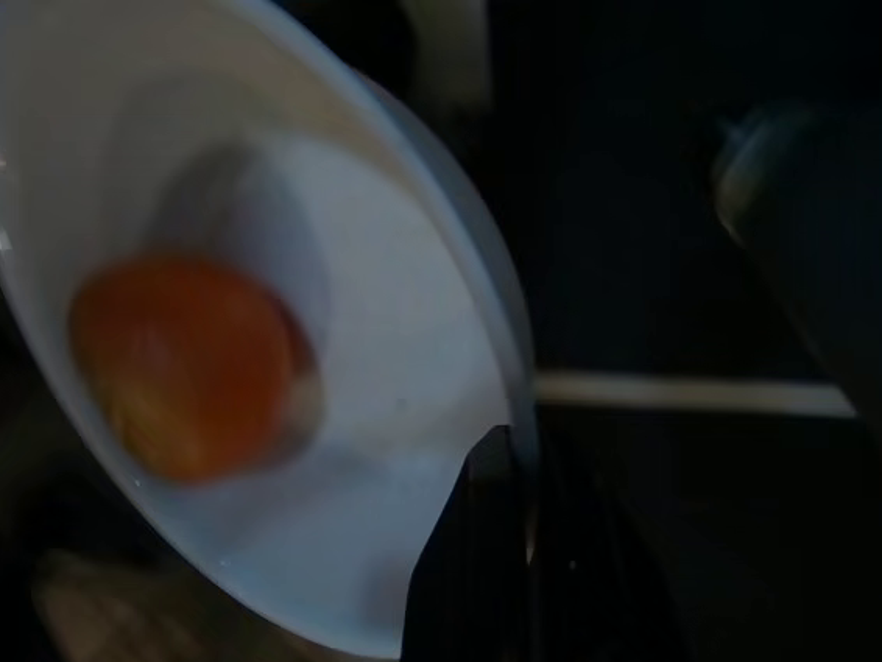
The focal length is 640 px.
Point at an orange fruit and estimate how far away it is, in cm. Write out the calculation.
Location: (183, 365)
Opposite edges: (102, 410), (285, 310)
Size in the image = sqrt((285 - 102)**2 + (410 - 310)**2) = 209 px
Actual size ~ 4.7 cm
Depth = focal length * actual size / size in the image = 640 * 4.7 / 209 = 14.4 cm
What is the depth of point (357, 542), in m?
0.153
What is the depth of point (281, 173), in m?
0.135
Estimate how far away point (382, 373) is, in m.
0.145
